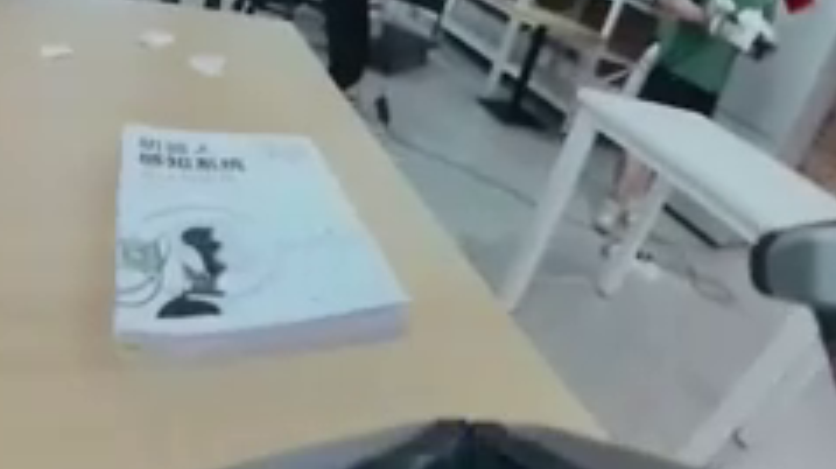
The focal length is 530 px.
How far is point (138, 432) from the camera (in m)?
0.240
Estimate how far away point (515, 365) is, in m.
0.384
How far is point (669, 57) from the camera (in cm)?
221.5
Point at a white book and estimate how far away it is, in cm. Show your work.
Pixel: (246, 236)
Edges: (117, 234), (369, 234)
Size in the image = 369 − 117 = 252 px
True size ≈ 19.2 cm
Distance = focal length × true size / size in the image = 530 × 19.2 / 252 = 40.4 cm
